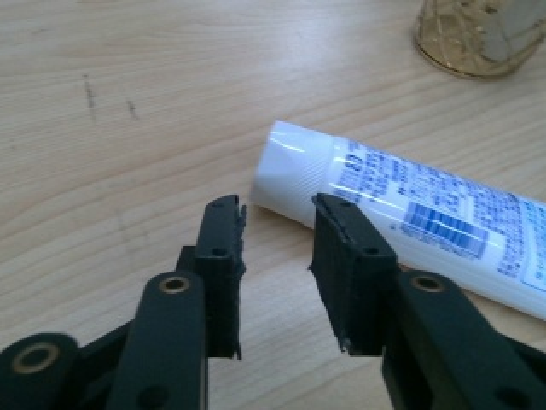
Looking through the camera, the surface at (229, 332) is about 7.7 centimetres away.
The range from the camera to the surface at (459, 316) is 6.4 centimetres.
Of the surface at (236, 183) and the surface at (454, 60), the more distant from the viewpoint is the surface at (454, 60).
